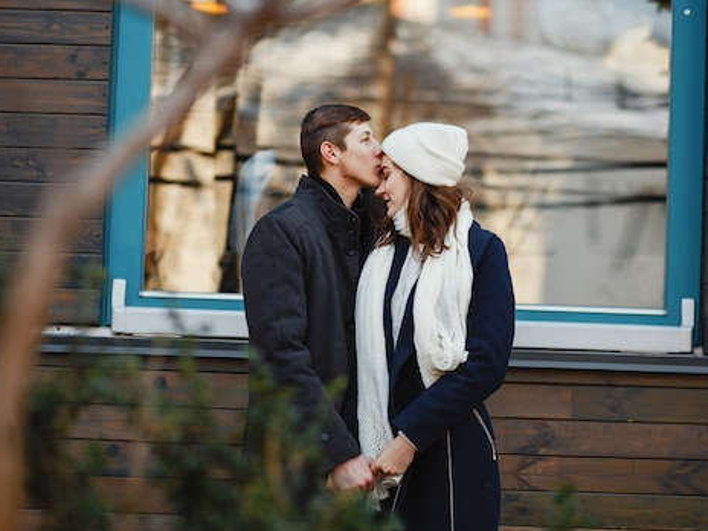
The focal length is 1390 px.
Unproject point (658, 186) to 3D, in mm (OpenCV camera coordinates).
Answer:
(1124, -290, 5106)

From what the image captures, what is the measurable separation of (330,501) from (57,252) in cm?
72

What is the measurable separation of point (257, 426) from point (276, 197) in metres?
2.98

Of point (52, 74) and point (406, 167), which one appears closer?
point (406, 167)

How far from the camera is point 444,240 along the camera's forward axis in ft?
11.9

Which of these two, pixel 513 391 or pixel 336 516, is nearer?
pixel 336 516

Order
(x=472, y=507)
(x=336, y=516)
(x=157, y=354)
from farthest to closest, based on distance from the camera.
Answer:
(x=157, y=354) > (x=472, y=507) > (x=336, y=516)

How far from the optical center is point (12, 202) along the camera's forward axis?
4976mm

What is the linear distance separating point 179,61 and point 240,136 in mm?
360

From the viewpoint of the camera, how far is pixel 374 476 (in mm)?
3547

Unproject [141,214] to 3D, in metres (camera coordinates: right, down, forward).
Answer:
(-0.78, -0.19, 5.06)

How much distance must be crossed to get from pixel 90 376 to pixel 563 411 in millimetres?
2904

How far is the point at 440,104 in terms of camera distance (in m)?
5.21

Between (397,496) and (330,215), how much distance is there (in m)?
0.77

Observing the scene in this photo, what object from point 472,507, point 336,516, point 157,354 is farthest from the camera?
point 157,354

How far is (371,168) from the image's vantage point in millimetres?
3780

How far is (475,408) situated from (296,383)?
0.48m

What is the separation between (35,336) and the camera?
1.70 meters

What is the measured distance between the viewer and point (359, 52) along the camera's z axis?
5.22 meters

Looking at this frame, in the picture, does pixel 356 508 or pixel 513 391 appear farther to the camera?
pixel 513 391

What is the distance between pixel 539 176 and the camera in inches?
204

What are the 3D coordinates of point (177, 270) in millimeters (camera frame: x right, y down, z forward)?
(-648, 20, 5107)

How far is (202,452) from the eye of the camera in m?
2.18
